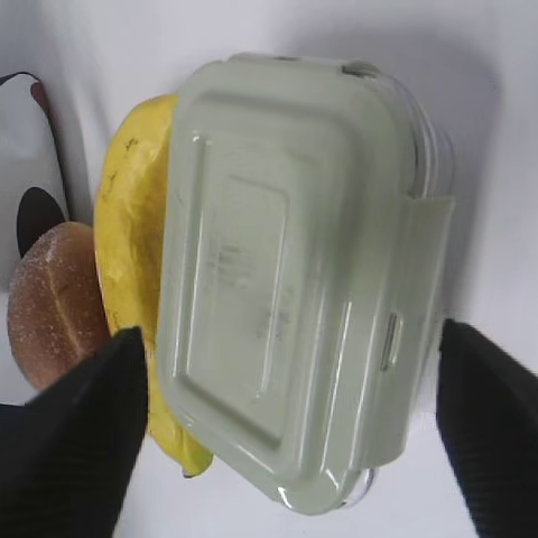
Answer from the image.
How far is it from the fingertips to the bread at (55,313)?
About 217 millimeters
